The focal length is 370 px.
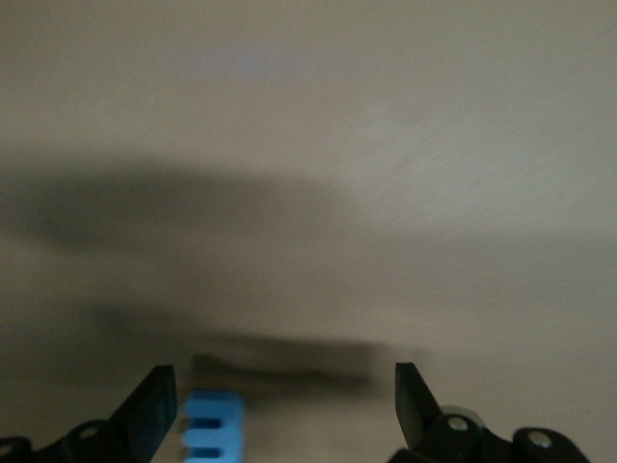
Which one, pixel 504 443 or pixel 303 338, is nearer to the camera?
pixel 504 443

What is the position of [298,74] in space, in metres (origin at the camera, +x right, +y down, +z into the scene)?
(-0.005, -0.064, 0.150)

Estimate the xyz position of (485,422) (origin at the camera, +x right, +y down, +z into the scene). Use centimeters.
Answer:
(8.2, 8.9, 17.3)

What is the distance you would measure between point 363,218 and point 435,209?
0.031 meters

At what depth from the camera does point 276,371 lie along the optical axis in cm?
16.5

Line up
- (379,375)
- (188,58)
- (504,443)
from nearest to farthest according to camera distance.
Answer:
1. (504,443)
2. (188,58)
3. (379,375)

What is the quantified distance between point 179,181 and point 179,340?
0.069 metres

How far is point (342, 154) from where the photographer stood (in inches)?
6.10

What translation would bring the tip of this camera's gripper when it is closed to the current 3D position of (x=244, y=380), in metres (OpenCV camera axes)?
(-0.019, 0.006, 0.002)

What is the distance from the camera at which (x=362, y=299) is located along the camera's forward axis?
163mm

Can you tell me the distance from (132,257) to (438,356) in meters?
0.141

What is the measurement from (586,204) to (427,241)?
73 mm

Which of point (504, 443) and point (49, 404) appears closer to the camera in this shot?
point (504, 443)

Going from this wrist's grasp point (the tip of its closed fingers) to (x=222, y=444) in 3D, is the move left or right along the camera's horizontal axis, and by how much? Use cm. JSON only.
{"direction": "left", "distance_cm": 2.8}

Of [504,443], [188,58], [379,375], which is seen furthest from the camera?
[379,375]

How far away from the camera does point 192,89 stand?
0.488 feet

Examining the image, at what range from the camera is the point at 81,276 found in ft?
0.512

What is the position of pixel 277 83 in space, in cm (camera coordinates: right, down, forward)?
(-1.4, -6.0, 15.0)

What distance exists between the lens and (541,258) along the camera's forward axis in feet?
0.541

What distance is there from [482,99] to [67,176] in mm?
174

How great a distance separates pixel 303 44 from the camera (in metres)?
0.149

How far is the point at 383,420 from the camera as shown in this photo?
17.1cm

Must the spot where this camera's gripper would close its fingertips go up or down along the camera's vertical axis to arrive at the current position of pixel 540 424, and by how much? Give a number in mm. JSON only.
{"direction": "down", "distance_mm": 31}

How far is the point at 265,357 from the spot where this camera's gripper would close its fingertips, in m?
0.010

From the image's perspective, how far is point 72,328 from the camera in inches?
6.25

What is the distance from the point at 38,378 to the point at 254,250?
11.1 cm

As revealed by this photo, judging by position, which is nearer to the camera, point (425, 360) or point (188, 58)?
point (188, 58)
